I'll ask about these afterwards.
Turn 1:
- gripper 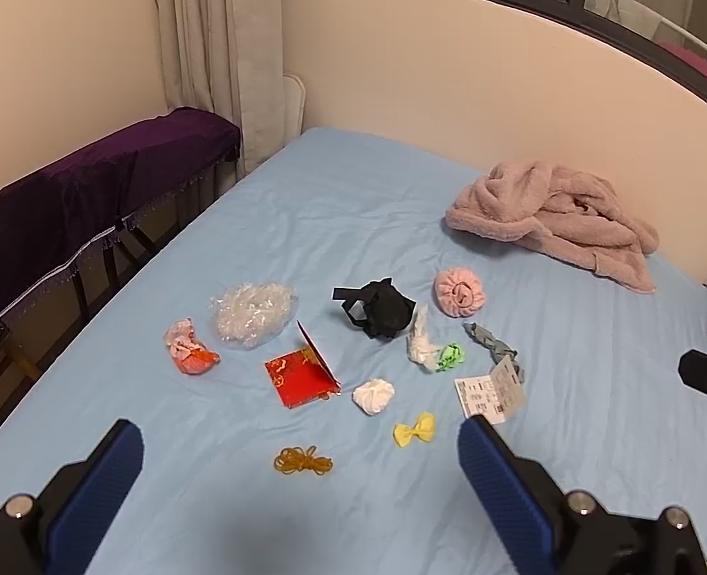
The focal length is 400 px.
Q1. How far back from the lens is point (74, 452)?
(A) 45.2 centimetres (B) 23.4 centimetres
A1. A

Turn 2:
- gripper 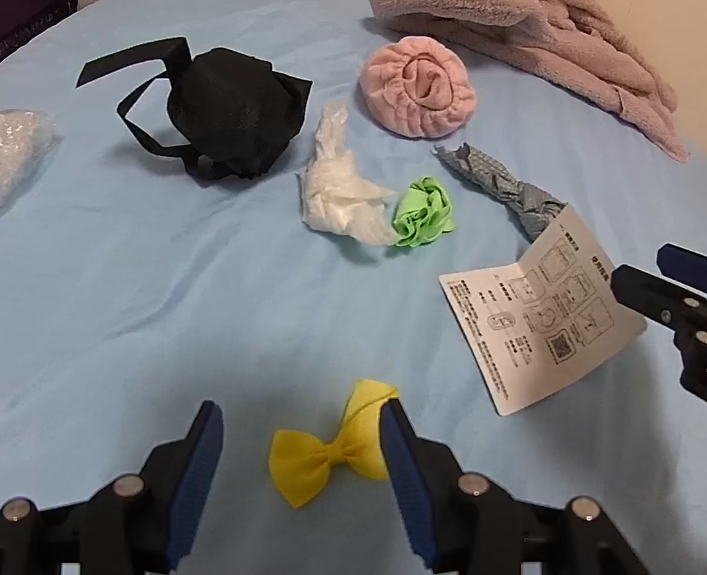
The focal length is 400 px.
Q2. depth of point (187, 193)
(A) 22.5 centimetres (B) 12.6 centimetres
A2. A

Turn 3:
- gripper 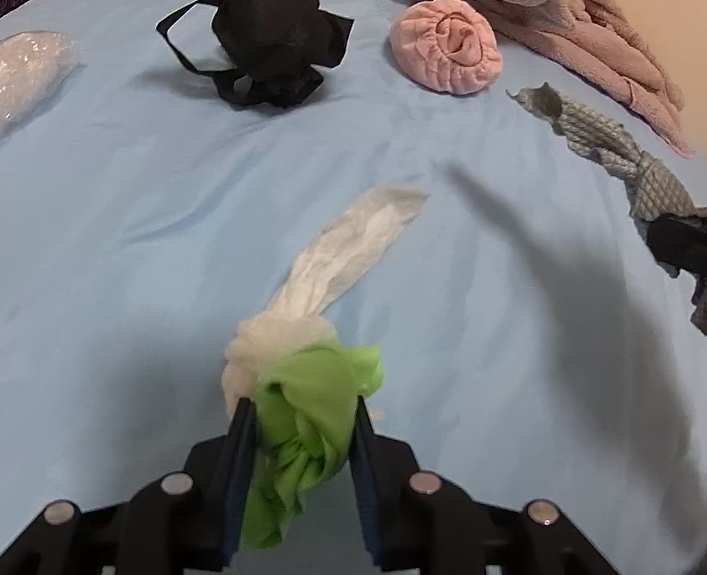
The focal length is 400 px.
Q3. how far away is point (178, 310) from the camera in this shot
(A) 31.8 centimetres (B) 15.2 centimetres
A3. B

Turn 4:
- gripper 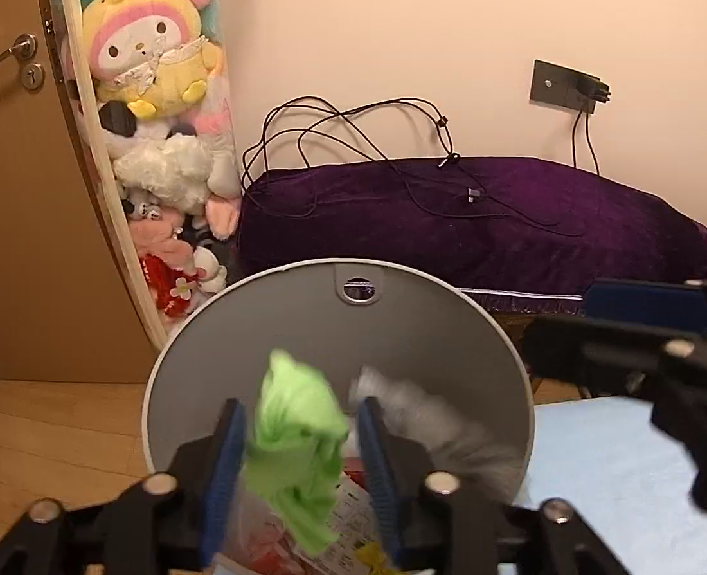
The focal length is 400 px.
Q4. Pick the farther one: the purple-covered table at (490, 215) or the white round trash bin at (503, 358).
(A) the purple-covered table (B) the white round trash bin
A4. A

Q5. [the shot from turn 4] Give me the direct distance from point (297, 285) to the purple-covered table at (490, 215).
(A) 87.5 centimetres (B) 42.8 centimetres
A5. B

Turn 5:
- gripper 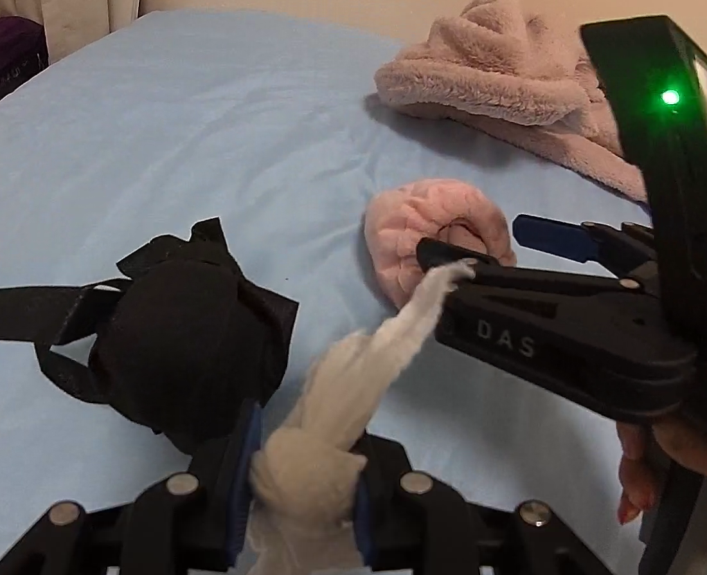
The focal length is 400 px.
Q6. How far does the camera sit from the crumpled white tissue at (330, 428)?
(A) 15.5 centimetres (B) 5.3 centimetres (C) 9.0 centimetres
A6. C

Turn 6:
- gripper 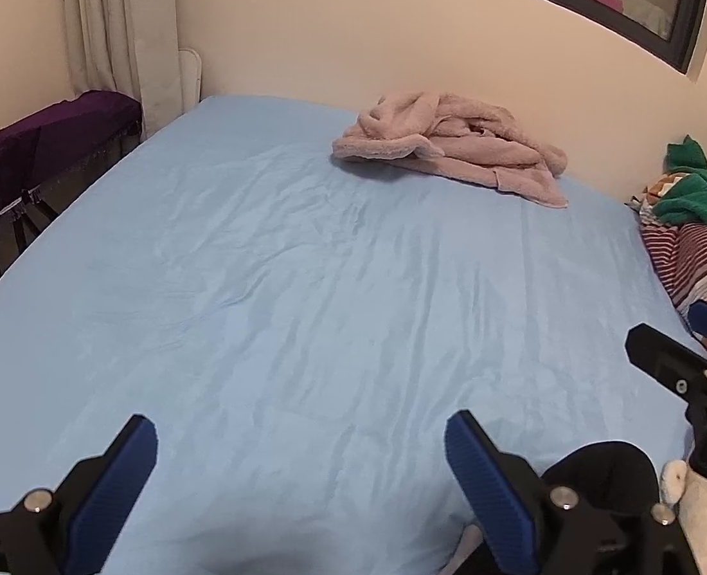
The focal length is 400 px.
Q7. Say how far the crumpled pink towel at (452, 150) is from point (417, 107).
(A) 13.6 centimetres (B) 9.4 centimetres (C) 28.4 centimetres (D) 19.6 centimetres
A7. A

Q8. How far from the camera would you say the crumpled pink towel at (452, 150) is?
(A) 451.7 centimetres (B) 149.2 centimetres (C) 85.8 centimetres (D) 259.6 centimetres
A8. C

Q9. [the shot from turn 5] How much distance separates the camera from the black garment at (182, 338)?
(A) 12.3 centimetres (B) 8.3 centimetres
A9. A

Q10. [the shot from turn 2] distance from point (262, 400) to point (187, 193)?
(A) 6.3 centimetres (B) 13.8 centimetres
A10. B

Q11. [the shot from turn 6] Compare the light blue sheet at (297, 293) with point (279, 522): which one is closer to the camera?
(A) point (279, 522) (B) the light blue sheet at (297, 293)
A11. A

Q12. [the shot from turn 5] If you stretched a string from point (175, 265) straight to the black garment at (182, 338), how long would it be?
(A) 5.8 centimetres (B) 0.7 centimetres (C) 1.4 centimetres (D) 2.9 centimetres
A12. D

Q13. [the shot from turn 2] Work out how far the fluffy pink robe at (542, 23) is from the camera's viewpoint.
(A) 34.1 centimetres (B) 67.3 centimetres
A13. A

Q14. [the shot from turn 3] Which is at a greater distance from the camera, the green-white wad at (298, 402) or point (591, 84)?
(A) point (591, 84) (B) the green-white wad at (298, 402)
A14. A

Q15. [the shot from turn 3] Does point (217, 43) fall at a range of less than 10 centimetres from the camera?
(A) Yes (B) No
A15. B

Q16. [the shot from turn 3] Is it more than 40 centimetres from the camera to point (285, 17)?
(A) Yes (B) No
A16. B

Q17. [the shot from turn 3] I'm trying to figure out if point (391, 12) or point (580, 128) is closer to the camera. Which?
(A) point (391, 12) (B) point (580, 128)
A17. B

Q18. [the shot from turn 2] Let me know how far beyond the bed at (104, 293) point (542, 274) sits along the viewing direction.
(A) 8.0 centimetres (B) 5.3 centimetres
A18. B

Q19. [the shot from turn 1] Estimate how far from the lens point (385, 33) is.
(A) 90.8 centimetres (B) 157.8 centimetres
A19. A

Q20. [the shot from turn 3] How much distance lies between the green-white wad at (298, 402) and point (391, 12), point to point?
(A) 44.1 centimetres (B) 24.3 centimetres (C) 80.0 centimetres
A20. A

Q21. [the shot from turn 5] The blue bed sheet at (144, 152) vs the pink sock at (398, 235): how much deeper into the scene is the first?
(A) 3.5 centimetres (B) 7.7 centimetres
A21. B

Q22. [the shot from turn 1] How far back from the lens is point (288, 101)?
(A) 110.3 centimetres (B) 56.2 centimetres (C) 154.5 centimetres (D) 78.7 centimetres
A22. A

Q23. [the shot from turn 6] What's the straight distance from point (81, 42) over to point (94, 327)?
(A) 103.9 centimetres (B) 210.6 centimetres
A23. A

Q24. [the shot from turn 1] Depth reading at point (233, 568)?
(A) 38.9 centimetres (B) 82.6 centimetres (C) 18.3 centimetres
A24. A

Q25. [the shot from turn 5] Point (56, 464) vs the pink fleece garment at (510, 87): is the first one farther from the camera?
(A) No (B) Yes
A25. A

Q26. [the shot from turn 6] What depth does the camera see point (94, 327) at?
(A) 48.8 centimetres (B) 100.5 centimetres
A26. A

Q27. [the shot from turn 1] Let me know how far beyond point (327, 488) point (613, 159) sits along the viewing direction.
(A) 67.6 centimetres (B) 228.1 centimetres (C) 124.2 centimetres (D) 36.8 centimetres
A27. D

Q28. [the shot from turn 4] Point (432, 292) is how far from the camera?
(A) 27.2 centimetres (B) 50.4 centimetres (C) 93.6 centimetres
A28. A

